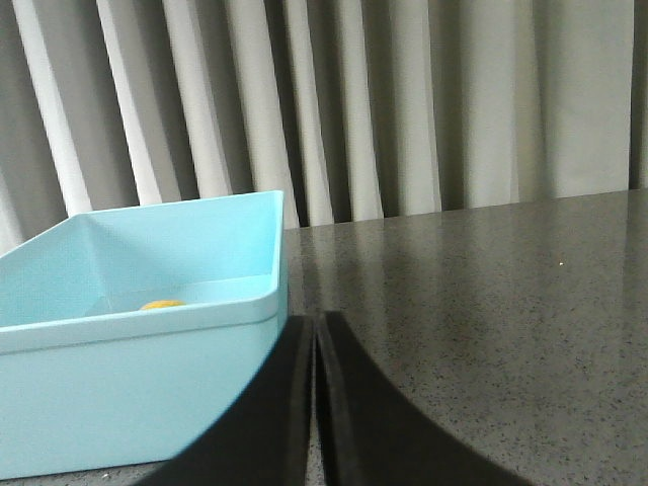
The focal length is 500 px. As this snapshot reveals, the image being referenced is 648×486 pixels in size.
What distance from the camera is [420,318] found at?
1.474ft

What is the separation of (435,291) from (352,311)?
90 mm

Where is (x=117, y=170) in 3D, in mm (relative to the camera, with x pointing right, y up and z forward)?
(-326, 79, 787)

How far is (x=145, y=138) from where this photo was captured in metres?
0.731

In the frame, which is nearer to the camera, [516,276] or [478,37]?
[516,276]

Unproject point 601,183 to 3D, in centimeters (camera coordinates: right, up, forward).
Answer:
(43.4, 5.8, 78.4)

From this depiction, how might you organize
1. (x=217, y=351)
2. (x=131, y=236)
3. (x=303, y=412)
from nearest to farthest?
1. (x=303, y=412)
2. (x=217, y=351)
3. (x=131, y=236)

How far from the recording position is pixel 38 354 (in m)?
0.272

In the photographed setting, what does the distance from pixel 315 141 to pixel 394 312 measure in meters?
0.358

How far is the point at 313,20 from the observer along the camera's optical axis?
716mm

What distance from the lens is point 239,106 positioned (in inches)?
30.76

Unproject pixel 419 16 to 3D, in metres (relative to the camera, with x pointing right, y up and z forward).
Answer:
(0.132, 0.284, 0.696)

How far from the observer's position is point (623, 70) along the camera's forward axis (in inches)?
28.67

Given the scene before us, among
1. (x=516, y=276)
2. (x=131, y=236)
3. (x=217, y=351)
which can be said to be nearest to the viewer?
(x=217, y=351)

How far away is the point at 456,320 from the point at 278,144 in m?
0.423

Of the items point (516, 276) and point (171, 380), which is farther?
point (516, 276)

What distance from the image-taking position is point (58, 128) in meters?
0.721

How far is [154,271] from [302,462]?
0.546 metres

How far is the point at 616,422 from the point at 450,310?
6.96 inches

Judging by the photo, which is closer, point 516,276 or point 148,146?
point 516,276

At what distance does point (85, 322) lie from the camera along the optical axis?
10.52 inches

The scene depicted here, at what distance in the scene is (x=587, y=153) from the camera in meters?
0.772

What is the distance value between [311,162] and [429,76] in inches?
8.43
